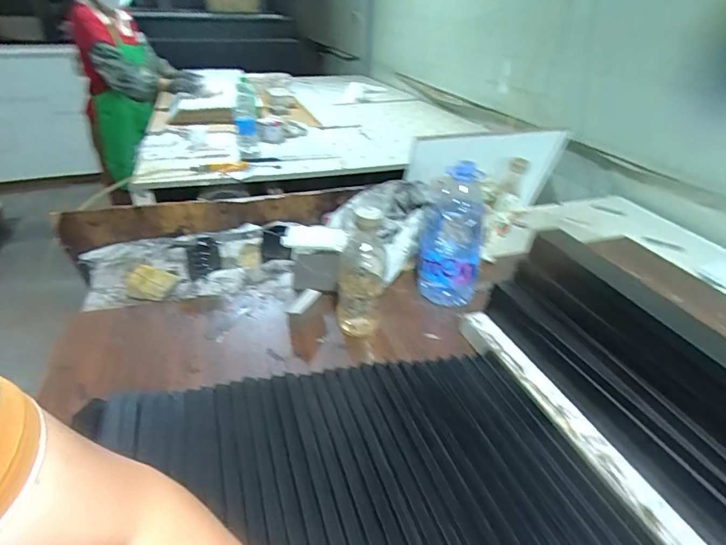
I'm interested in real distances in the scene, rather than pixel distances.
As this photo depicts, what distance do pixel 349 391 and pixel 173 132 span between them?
57.21 inches

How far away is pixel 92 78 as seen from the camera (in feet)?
6.728

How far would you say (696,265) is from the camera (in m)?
0.920

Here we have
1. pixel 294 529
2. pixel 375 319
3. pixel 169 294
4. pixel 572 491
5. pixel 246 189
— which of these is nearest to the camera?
pixel 294 529

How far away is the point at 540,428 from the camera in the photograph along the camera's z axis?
50.7cm

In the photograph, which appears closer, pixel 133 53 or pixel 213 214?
pixel 213 214

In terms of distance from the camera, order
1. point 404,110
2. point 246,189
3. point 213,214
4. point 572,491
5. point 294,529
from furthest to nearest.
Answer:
point 404,110
point 246,189
point 213,214
point 572,491
point 294,529

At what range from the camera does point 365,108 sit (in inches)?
83.15

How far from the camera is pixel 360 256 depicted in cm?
63.0

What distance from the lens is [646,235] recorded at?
40.37 inches

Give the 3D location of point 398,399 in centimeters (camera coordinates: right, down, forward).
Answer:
(4.5, 15.9, 53.3)

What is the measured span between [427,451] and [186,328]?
0.431 m

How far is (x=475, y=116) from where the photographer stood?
5.600ft

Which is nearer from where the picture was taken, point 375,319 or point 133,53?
point 375,319

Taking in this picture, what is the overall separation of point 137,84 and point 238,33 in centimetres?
102.1

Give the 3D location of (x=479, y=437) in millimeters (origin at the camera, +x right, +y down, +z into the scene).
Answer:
(136, 192, 497)

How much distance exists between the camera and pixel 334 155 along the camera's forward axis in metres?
1.455

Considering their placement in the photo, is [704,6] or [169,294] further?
[704,6]

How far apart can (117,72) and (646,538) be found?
7.010ft

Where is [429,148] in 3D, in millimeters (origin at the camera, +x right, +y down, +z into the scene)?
(141, -262, 902)

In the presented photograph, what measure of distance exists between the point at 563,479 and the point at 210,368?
474 mm

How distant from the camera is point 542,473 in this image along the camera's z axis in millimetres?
463

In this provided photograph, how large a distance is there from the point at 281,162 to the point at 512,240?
768mm
